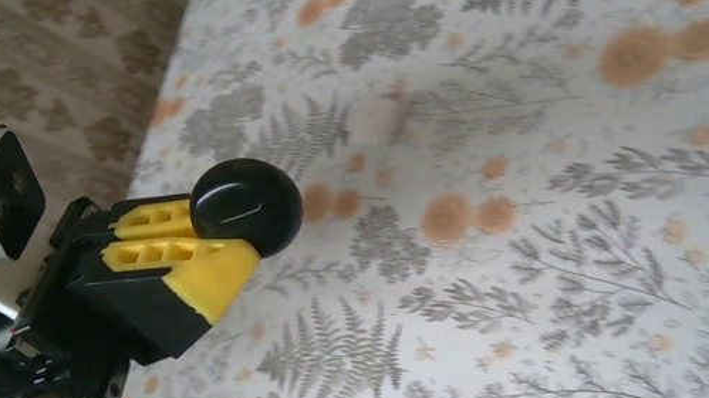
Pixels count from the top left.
In reality, the case is 0.05 meters wide.
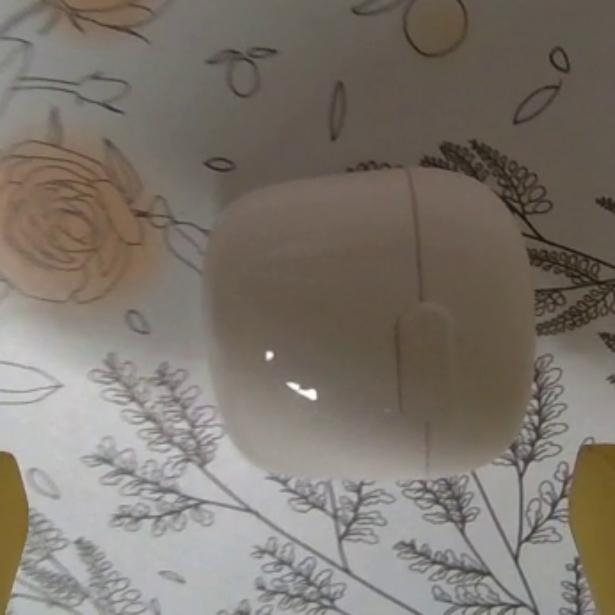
In reality, the charging case is 0.04 meters wide.
